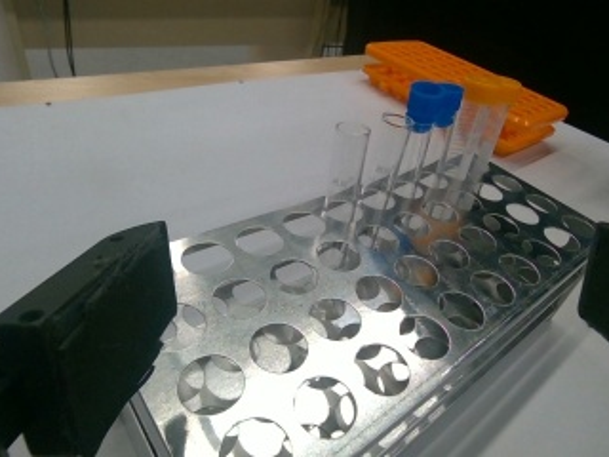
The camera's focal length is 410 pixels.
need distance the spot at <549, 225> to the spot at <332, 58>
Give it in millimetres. Roughly 563 mm.
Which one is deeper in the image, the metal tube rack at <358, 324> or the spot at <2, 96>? The spot at <2, 96>.
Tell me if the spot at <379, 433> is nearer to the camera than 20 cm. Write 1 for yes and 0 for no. 1
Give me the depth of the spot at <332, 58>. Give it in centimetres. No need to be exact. Roughly 69 cm.
